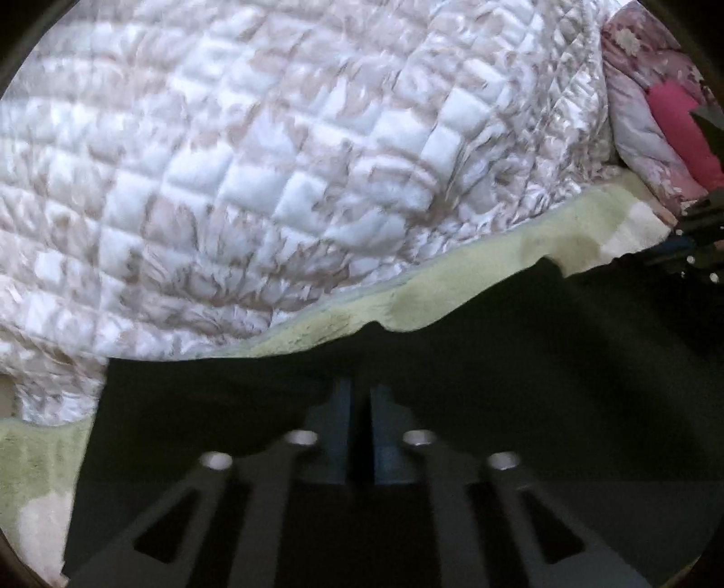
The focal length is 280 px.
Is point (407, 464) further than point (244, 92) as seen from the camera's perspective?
No

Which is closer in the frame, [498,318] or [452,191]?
[498,318]

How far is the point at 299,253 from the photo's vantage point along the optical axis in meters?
0.163

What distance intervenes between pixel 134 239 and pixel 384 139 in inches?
6.33

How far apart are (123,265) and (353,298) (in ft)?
0.478

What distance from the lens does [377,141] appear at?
144 mm

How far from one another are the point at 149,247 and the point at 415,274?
0.163 metres

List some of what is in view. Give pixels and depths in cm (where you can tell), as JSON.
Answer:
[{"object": "green blanket", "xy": [453, 289], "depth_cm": 15.1}, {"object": "quilt", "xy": [272, 158], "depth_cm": 13.2}, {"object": "pants", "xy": [474, 361]}]

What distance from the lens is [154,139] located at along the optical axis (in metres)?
0.102

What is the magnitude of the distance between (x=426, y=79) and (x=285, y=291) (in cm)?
17.1

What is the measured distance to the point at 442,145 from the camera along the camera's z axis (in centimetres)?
15.3

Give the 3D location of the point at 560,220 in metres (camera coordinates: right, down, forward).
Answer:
(0.180, -0.080, 0.188)

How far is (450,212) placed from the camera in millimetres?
191

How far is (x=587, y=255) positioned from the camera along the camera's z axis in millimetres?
156

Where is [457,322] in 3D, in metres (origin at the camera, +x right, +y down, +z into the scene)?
(0.052, 0.007, 0.138)

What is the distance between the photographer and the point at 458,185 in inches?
6.91

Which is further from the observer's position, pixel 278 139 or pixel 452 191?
pixel 452 191

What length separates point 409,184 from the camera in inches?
6.38
